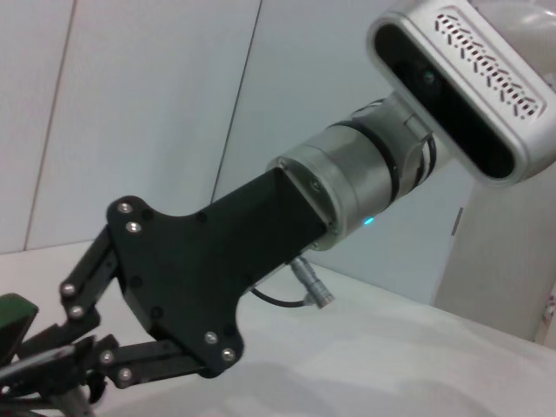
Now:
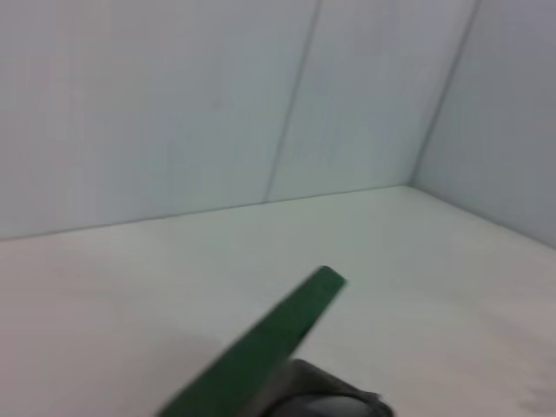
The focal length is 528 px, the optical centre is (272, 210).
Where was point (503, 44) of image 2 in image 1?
[272, 92]
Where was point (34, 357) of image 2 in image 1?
out of view
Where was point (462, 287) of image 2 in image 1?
[238, 313]
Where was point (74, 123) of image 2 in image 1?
out of view
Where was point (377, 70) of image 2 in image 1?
[148, 114]
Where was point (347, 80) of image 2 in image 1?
[114, 123]
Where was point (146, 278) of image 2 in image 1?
out of view
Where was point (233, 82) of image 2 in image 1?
out of view
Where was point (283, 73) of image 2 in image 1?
[32, 114]
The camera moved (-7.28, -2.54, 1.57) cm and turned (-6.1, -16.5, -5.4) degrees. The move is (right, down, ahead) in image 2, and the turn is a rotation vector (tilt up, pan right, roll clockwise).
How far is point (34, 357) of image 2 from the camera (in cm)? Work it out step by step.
Match in image 1: out of view, so can't triangulate
Depth by eye ≈ 27.4 cm
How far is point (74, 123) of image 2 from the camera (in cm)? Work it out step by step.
Match in image 1: out of view, so can't triangulate
Depth by eye ≈ 36.4 cm
